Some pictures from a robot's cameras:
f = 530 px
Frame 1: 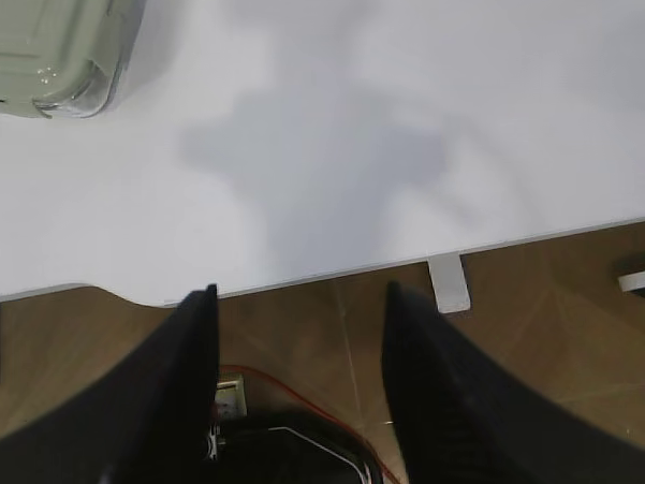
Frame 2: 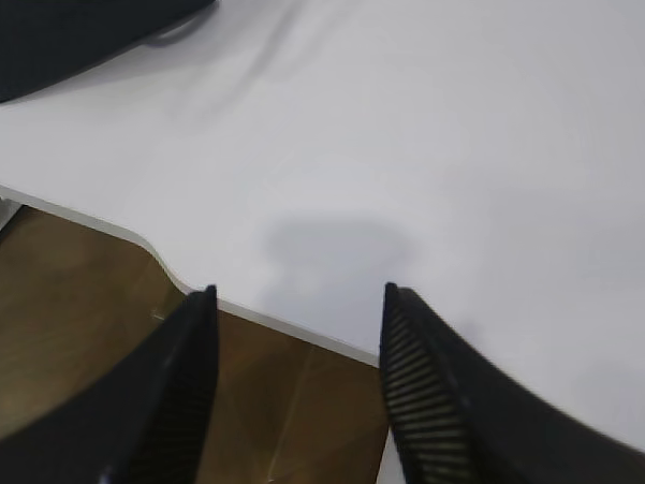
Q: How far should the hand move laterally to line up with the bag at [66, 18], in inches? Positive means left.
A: +6.7
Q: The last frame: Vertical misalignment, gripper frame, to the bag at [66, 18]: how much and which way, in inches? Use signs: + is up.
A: +1.6
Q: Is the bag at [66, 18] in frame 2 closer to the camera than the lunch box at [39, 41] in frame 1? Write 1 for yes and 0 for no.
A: 0
